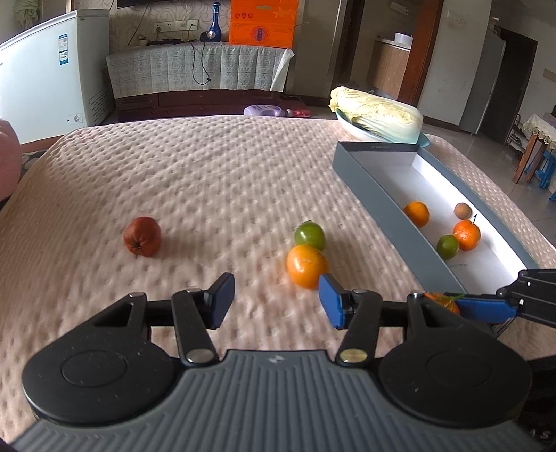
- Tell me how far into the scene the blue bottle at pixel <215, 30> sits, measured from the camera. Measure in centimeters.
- 140.9cm
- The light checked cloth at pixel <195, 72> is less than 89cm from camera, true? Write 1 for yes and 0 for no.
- 0
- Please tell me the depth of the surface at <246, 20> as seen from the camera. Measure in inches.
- 47.9in
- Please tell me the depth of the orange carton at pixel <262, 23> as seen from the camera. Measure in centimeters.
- 124.2cm
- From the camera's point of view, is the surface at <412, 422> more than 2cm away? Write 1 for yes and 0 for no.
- 1
